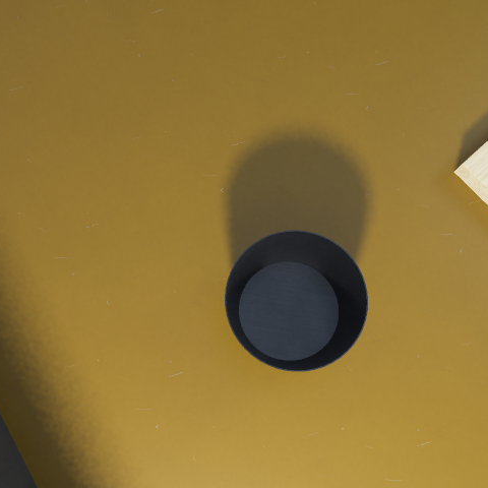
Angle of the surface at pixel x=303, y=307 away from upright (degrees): 90
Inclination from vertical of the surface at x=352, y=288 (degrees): 10
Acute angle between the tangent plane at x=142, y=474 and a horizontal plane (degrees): 0
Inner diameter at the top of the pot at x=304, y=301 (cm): 12.8
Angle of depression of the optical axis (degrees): 78
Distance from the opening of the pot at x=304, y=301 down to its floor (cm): 8.0
